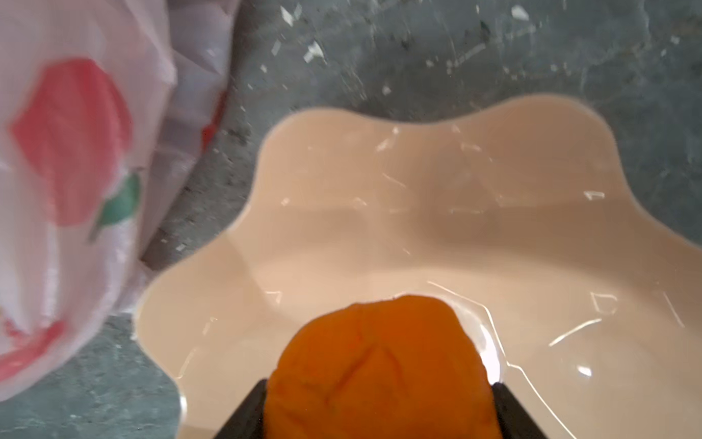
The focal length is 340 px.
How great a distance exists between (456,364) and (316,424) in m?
0.03

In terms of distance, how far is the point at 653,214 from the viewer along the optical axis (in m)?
0.16

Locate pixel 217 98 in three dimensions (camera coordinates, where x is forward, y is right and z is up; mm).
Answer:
(189, -70, 61)

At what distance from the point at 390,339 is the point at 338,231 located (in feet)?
0.34

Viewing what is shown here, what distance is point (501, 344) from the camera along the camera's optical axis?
0.597 feet

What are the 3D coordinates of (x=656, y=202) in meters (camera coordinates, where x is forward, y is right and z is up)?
(0.160, 0.156, 0.008)

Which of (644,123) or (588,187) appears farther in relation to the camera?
(644,123)

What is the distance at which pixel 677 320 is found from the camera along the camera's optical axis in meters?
0.12

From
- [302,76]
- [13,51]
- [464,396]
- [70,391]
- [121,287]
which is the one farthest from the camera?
[70,391]

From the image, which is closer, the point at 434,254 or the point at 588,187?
the point at 588,187

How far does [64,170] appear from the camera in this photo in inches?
5.14

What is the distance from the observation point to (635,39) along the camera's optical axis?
0.506 feet

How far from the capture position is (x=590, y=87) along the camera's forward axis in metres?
0.16

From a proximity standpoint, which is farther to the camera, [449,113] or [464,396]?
[449,113]

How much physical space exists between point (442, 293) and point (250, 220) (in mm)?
106

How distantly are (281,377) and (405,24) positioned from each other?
0.17 meters

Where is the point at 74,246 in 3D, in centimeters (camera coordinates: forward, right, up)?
(14.3, -10.4, -0.9)

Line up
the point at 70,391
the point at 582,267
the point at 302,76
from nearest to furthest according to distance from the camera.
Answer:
the point at 582,267, the point at 302,76, the point at 70,391

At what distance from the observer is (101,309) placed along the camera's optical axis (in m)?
0.17

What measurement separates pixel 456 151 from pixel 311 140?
2.25 inches

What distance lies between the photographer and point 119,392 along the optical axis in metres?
0.25

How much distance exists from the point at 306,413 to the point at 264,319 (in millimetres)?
117

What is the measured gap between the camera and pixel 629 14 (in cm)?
15.4
